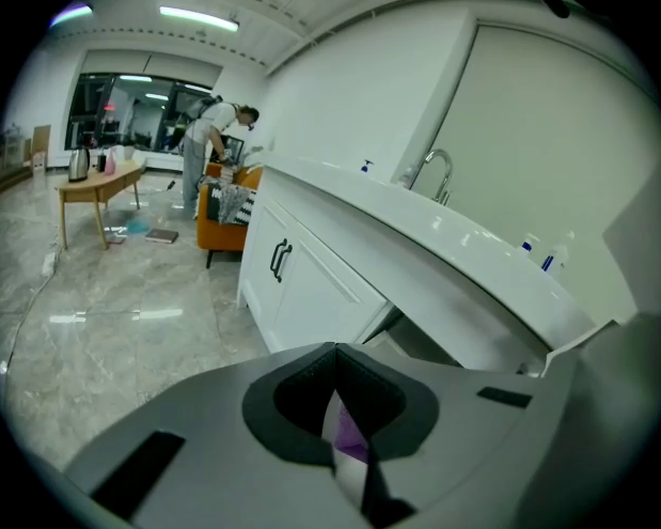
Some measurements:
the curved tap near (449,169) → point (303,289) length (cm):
60.9
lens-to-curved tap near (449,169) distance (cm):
43.0
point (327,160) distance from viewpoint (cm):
97.5
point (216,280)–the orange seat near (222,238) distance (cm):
26.8
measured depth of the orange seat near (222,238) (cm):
88.8
